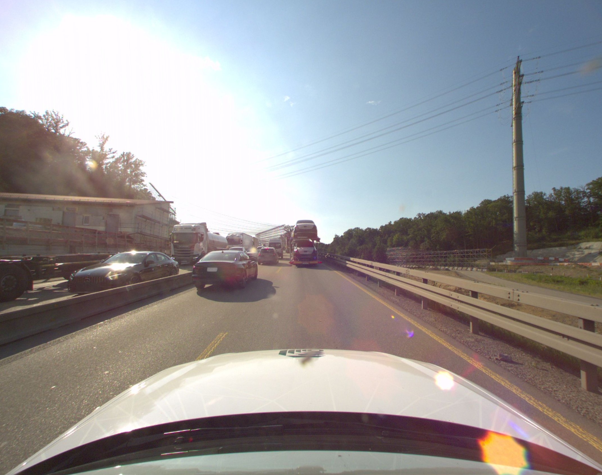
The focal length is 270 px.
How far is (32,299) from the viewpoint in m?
8.05

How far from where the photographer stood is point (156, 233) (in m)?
38.7

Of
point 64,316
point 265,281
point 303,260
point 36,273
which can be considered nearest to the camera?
point 64,316

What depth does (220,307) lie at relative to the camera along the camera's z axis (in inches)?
274

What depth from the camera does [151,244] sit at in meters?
35.8

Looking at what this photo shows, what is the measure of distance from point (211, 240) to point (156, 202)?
17094 millimetres

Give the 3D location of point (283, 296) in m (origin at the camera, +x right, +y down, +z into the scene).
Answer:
(-0.55, 1.84, 8.60)

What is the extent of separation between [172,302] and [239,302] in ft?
6.45

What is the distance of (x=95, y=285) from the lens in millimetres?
8545

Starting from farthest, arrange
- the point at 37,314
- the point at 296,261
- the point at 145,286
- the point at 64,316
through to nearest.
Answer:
1. the point at 296,261
2. the point at 145,286
3. the point at 64,316
4. the point at 37,314

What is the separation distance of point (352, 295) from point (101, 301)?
6799 mm

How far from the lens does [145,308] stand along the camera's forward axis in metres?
6.90

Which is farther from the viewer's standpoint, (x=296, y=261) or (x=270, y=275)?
(x=296, y=261)

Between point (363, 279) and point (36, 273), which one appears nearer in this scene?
point (36, 273)

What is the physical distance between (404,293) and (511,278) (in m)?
84.8

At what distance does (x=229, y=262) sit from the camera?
9.50 metres

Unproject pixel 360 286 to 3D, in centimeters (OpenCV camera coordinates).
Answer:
(231, 189, 1067)

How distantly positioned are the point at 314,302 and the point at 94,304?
5.36 meters

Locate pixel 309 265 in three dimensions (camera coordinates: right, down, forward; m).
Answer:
(0.74, 2.36, 23.30)

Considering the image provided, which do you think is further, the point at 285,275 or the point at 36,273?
the point at 285,275

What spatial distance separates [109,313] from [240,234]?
39556 mm

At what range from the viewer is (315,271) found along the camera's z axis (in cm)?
1695

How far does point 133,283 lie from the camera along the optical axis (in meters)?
9.17
